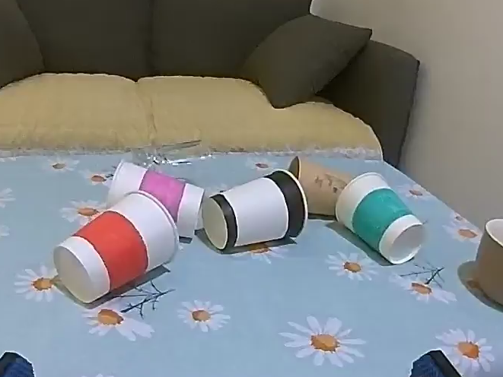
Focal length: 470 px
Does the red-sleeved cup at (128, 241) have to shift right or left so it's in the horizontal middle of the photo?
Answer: right
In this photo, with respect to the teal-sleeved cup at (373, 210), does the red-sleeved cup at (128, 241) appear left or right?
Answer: left
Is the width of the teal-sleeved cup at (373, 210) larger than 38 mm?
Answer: yes
